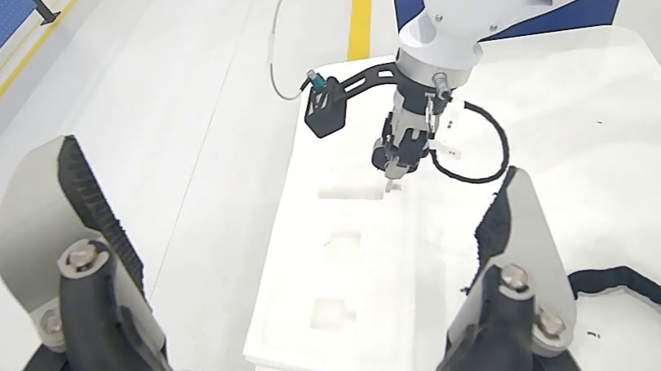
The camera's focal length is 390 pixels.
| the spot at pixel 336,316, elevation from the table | 1.2in |
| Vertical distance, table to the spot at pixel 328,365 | 1.4in |
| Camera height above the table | 20.1in |
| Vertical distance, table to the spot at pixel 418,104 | 8.5in |
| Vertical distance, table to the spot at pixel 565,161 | 0.0in |
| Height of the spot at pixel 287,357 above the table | 1.5in |
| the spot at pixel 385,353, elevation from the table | 1.5in |
